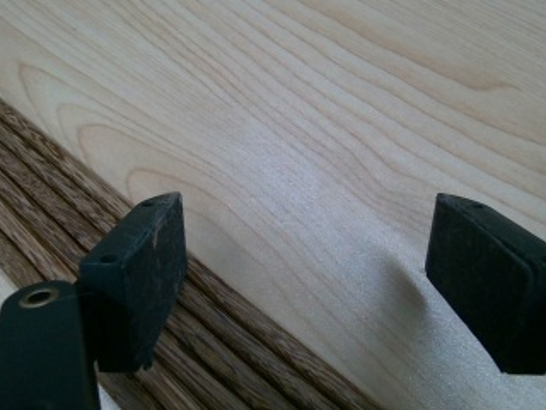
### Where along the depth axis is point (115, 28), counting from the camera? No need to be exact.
Depth: 16 centimetres.

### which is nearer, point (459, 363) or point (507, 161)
Point (459, 363) is nearer.

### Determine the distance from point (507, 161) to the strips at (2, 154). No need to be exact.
I get 18 centimetres.

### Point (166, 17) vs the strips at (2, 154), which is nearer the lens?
Pretty sure it's the strips at (2, 154).

